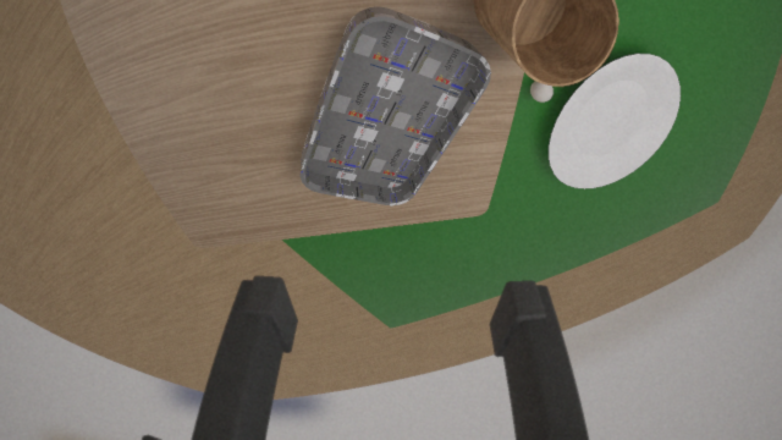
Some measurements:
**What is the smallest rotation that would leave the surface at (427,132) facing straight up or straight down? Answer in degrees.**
1 deg

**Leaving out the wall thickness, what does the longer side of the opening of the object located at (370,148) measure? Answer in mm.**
186 mm

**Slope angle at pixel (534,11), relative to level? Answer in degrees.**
0 deg

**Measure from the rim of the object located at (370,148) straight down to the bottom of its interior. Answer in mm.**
25 mm

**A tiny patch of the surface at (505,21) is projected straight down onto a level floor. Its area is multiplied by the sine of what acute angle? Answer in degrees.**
0 deg

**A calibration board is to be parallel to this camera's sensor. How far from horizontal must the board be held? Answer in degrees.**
52 deg

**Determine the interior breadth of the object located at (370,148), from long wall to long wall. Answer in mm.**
120 mm

